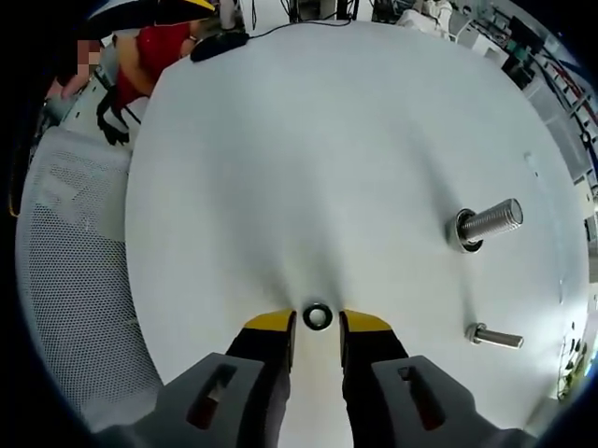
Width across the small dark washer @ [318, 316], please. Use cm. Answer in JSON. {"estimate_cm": 1.9}
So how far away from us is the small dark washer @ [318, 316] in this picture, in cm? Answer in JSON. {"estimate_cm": 12.4}
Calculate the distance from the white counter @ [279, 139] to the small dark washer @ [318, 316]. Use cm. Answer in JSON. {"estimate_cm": 14.4}
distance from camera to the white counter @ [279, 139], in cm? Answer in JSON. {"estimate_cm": 15.9}
